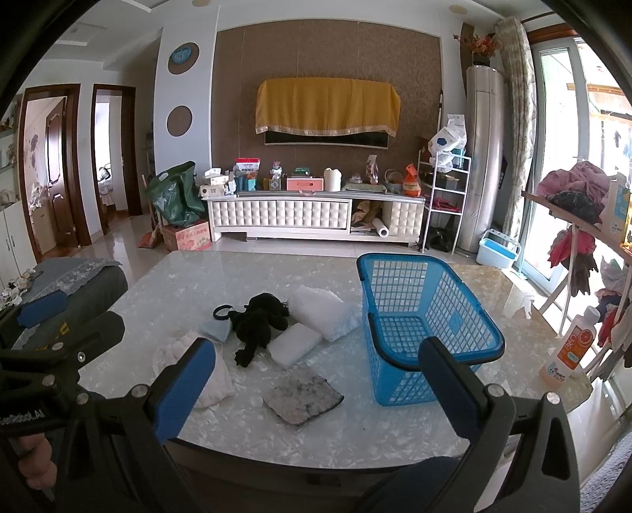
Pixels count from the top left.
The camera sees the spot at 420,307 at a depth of 0.453 metres.
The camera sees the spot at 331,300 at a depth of 0.440 metres.
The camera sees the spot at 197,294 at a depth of 0.515 metres.
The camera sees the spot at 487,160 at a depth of 1.391 metres.
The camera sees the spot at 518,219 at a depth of 1.440 metres.
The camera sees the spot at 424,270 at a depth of 0.427 metres.
